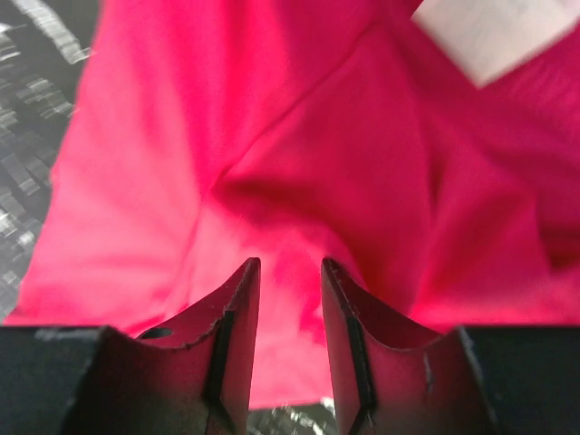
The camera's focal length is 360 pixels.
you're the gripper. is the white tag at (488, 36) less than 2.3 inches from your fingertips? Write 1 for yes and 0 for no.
0
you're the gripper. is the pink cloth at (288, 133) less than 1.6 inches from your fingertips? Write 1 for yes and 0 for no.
0
